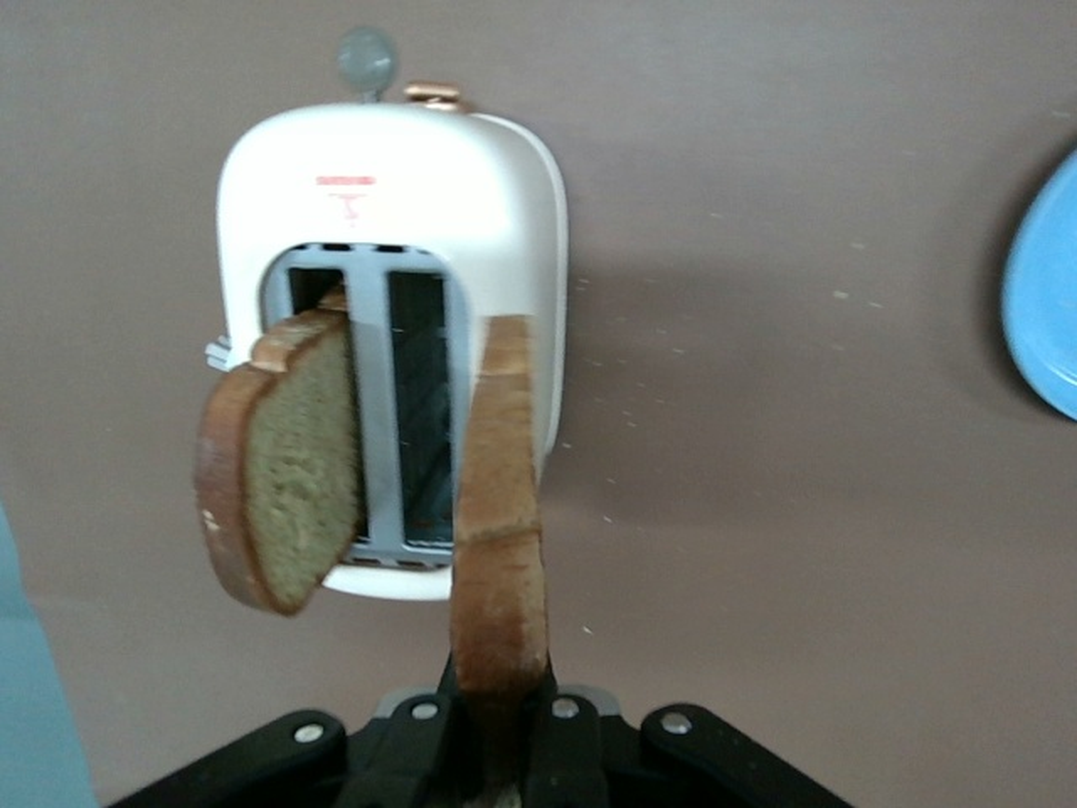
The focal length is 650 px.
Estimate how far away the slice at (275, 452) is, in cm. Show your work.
True span ≈ 10.7 cm
Edges: (266, 332), (289, 612)
Span in the image = sqrt((289 - 266)^2 + (612 - 332)^2) = 281 px
Depth = focal length * true span / span in the image = 650 * 10.7 / 281 = 24.8 cm
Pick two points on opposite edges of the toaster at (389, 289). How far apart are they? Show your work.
True span ≈ 21.8 cm
Edges: (369, 595), (402, 103)
Span in the image = sqrt((402 - 369)^2 + (595 - 103)^2) = 493 px
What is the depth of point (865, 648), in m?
0.489
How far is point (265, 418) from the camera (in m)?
0.222
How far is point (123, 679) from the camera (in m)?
0.578
